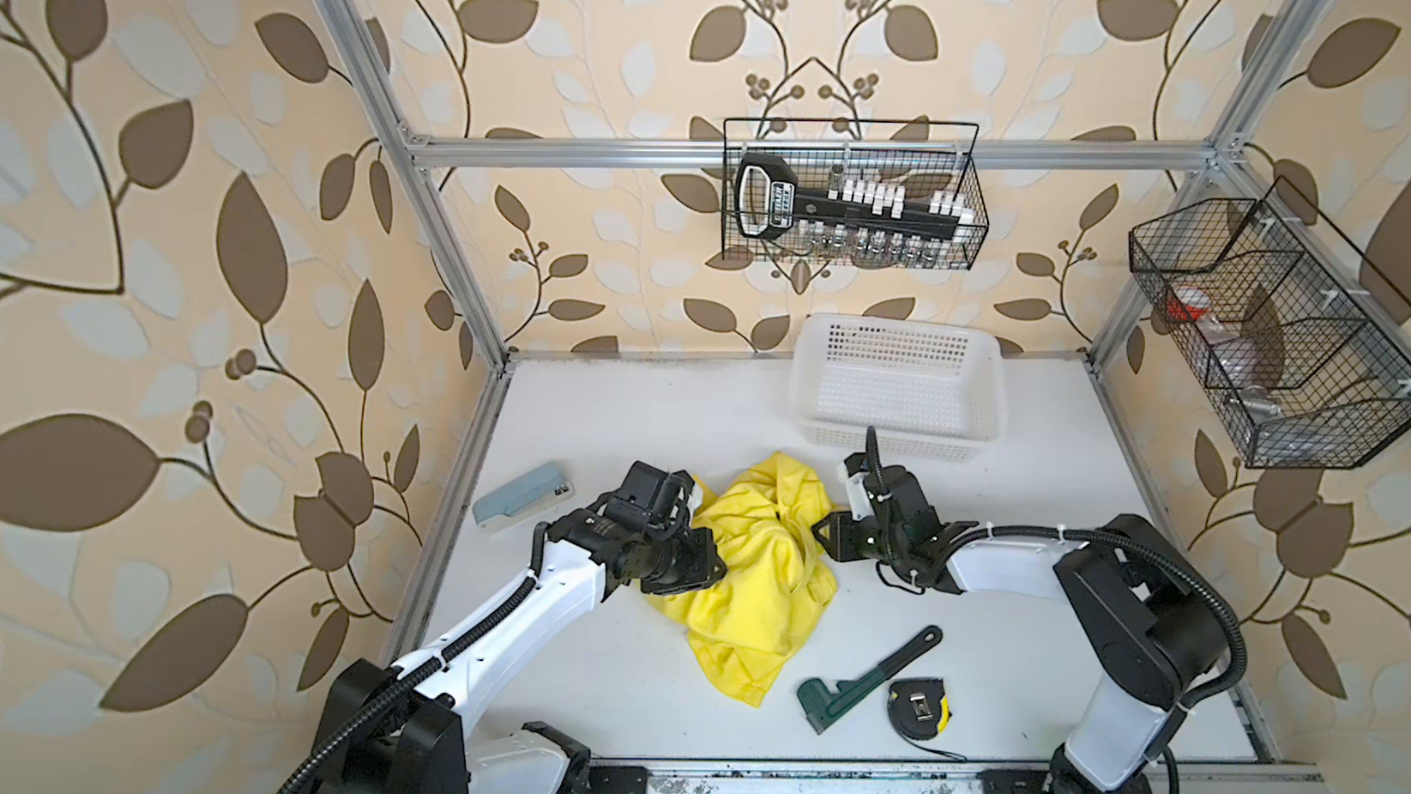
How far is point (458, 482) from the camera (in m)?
1.10
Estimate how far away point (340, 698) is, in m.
0.42
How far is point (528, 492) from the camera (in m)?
0.98
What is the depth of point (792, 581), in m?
0.82
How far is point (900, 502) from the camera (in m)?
0.75
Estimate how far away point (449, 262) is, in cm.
107.1
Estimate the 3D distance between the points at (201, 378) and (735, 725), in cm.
71.0
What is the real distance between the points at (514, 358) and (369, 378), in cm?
37.5
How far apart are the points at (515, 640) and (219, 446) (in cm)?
41.7
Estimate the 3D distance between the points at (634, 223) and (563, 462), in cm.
42.3
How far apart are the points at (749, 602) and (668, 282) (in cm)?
61.2
